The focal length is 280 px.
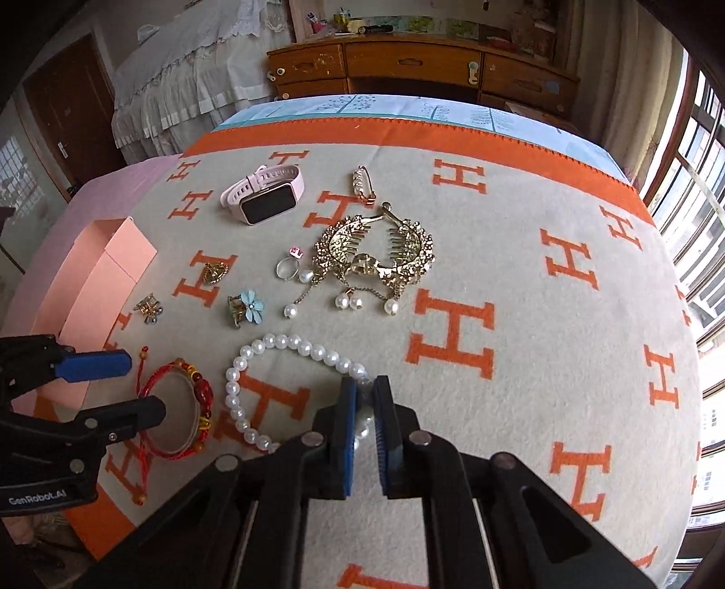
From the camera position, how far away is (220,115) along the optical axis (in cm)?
93.6

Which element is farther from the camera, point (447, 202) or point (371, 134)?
point (371, 134)

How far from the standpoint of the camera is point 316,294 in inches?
6.31

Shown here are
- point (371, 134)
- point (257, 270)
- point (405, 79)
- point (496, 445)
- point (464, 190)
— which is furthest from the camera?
point (405, 79)

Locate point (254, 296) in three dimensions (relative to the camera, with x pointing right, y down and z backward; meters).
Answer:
(-0.067, -0.010, -0.162)

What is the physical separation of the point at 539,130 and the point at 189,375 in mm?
478

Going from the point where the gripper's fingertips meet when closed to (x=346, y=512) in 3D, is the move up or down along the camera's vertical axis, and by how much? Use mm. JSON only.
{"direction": "down", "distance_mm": 54}

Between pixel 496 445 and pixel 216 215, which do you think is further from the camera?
pixel 216 215

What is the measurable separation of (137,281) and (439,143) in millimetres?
320

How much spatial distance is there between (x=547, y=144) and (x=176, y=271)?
1.415 feet

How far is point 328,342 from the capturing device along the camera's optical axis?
14.5cm

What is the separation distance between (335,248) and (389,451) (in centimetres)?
13.0

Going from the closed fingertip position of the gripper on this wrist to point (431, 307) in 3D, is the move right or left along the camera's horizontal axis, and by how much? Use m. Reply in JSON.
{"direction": "right", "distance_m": 0.036}

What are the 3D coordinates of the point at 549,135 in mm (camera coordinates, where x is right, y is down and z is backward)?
(261, -249, -263)

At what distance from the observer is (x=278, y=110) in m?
0.350

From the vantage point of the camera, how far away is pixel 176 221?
0.222m

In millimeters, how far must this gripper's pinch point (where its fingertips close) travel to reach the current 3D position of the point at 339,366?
18

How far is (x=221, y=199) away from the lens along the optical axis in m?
0.201

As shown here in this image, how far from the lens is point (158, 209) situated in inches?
9.64

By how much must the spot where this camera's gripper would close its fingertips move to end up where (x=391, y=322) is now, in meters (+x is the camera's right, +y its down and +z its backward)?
(0.014, -0.031, -0.018)

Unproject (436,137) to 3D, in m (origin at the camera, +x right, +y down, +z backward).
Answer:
(0.078, -0.186, -0.246)

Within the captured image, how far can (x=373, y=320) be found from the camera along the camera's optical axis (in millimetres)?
149

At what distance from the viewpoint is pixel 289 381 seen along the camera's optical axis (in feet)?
0.445

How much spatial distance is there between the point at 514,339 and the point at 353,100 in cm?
40.8

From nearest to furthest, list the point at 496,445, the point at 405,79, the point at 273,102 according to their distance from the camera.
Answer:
the point at 496,445, the point at 273,102, the point at 405,79

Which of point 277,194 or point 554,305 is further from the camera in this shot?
point 277,194

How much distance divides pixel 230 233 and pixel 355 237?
0.343 feet
